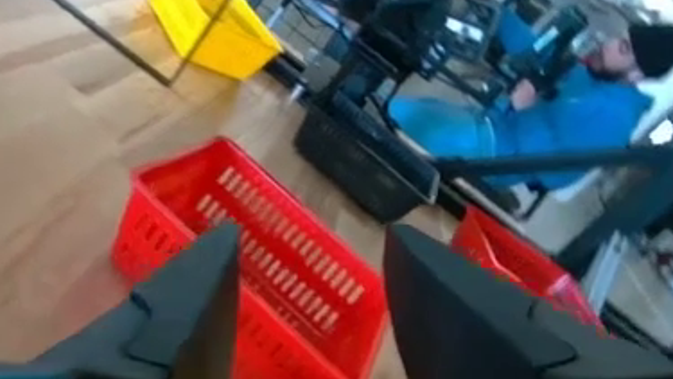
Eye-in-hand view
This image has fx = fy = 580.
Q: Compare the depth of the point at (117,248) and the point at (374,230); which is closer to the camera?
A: the point at (117,248)
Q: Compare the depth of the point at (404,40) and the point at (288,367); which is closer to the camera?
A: the point at (288,367)
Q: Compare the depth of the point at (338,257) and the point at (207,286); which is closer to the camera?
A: the point at (207,286)
